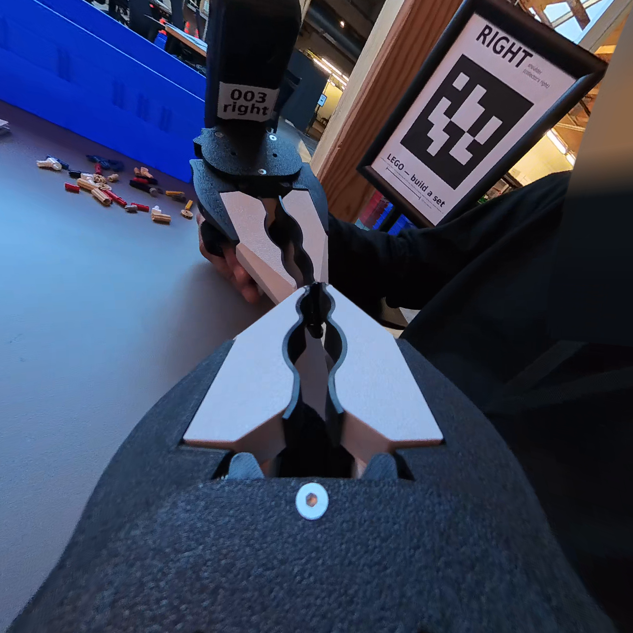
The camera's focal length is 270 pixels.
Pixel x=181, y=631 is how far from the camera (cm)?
about 3.6 cm
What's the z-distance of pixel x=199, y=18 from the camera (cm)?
about 394.8 cm
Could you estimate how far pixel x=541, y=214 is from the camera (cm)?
about 30.5 cm
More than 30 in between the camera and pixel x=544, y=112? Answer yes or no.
no
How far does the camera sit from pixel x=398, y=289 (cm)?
about 44.0 cm
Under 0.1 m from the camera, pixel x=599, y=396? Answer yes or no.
no
